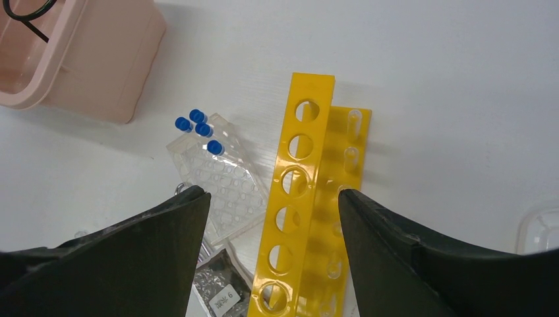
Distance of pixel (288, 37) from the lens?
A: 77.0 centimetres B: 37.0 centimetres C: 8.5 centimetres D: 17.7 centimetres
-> B
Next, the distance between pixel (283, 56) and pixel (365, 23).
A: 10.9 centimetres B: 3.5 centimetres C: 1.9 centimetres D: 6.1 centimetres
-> A
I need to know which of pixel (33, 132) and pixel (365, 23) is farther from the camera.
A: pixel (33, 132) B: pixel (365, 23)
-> A
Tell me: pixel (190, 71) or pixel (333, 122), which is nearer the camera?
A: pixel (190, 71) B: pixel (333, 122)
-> B
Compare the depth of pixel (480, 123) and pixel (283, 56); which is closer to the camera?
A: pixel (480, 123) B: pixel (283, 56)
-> A
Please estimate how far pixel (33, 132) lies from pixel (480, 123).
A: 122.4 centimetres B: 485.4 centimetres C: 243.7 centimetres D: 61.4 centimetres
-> D
